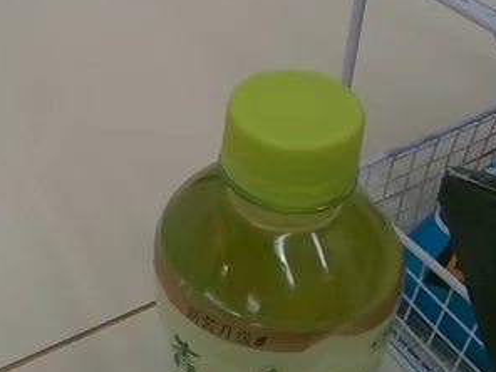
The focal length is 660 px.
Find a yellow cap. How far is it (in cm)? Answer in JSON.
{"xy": [294, 121], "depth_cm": 13.6}
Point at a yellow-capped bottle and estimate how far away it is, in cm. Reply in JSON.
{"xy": [279, 263], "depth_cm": 14.7}
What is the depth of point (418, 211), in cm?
30.0
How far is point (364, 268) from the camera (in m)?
0.15
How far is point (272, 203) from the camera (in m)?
0.14
